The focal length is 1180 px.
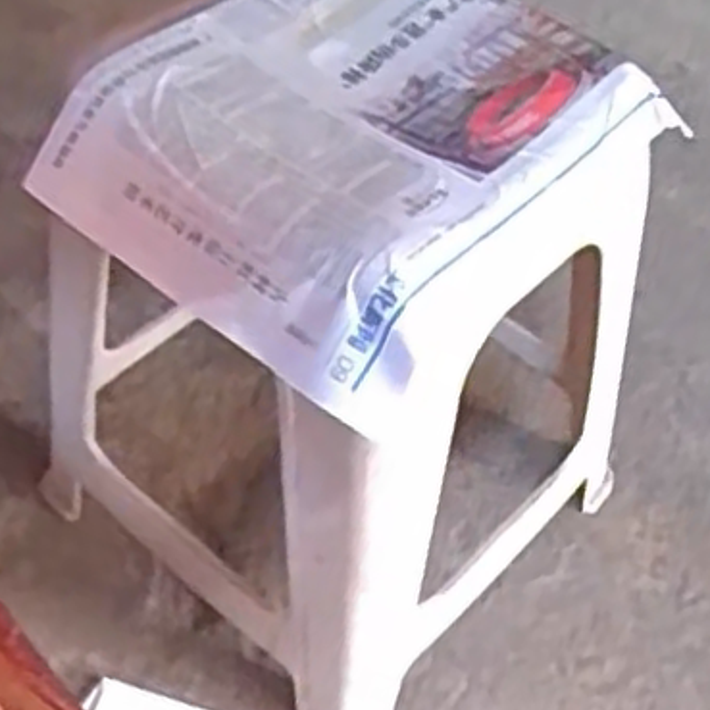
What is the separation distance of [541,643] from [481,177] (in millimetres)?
473

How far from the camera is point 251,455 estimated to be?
107.2 cm

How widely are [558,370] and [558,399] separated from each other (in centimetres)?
9.5

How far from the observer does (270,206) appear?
2.091 feet

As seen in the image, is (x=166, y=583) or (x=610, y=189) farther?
(x=166, y=583)

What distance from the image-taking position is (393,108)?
70.7 centimetres

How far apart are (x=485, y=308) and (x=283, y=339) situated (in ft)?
0.408

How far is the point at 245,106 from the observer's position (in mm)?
692

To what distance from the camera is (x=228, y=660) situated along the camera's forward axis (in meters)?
0.963

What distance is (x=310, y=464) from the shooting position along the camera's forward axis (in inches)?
28.62

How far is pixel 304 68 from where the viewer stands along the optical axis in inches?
28.62

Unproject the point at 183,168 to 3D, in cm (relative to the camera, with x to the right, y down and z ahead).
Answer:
(-9.5, -10.3, 65.6)

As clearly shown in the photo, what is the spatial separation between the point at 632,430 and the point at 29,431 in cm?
56.2

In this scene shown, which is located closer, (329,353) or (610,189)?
(329,353)

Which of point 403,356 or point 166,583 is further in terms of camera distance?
point 166,583

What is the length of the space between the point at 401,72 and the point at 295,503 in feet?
0.923

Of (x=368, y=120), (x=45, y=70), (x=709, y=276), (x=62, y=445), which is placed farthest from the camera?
(x=45, y=70)

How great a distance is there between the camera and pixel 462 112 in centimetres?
70.4

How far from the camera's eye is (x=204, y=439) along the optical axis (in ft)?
3.583

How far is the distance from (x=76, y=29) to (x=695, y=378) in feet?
2.893

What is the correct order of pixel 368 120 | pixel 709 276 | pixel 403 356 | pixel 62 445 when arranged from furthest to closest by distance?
pixel 709 276, pixel 62 445, pixel 368 120, pixel 403 356

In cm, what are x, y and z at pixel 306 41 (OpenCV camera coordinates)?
(-3.0, -19.9, 74.5)

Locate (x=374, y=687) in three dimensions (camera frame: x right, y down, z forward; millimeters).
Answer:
(14, 244, 870)
